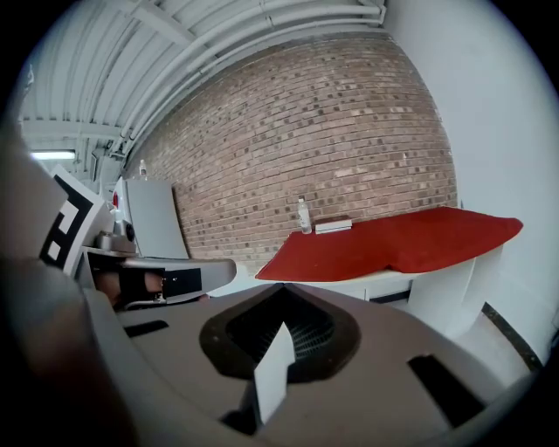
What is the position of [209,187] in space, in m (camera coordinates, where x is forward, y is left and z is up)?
(1.131, 0.688, 0.325)

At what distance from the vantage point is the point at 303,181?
2.960ft

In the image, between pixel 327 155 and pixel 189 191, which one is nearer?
pixel 327 155

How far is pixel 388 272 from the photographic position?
28.2 centimetres

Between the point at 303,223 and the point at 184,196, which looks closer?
the point at 303,223

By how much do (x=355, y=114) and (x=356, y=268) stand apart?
1.00 meters

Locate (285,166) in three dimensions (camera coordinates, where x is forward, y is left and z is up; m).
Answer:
(0.915, -0.021, 0.402)

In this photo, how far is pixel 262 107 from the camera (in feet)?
2.81

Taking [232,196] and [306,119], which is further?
[232,196]

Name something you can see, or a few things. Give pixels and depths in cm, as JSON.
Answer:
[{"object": "cloth", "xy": [393, 240], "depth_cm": 42.2}]

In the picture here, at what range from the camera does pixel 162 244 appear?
1049 mm

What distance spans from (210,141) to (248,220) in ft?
2.73

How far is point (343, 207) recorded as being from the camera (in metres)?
0.86

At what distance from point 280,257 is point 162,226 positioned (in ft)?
4.37

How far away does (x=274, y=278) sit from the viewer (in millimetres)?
391

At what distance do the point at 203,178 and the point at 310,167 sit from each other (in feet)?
3.27

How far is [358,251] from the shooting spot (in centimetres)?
43.0

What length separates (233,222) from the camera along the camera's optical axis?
3.694 ft
